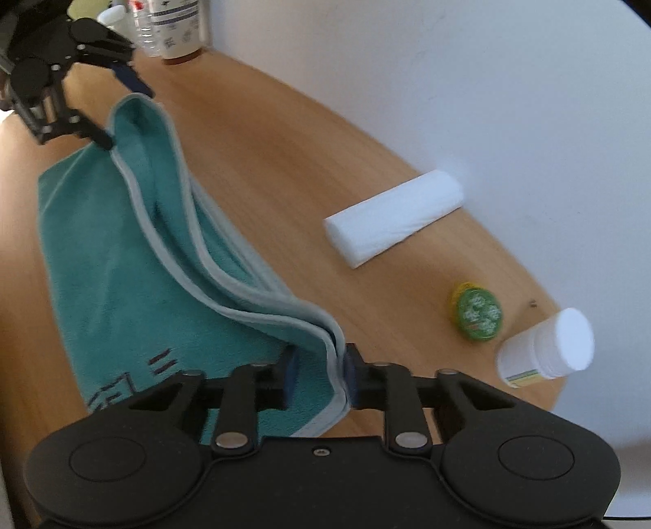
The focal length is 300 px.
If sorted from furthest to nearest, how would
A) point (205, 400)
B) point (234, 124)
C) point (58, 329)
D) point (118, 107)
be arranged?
point (234, 124)
point (118, 107)
point (58, 329)
point (205, 400)

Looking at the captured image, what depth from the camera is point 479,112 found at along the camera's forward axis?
20.1 cm

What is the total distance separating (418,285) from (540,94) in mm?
175

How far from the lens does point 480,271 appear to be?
0.729 feet

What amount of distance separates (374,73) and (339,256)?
0.186 meters

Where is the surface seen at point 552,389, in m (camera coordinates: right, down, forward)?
(0.181, 0.096, 0.173)

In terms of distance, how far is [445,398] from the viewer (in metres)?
0.075

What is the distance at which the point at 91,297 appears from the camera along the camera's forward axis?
0.541 feet

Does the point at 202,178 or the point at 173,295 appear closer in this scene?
the point at 173,295

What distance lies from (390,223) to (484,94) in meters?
0.135

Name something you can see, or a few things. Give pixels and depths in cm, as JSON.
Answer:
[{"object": "teal towel", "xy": [122, 261], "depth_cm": 18.2}]

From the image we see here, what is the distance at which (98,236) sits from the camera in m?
0.186

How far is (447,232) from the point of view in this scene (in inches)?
9.28

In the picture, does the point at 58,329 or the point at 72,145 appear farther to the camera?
the point at 72,145

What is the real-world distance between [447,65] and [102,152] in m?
0.307

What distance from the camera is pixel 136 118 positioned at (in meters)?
0.221

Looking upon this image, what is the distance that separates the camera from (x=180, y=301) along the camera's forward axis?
0.177 meters

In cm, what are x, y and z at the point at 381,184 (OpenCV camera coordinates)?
(5.0, -7.2, 26.1)
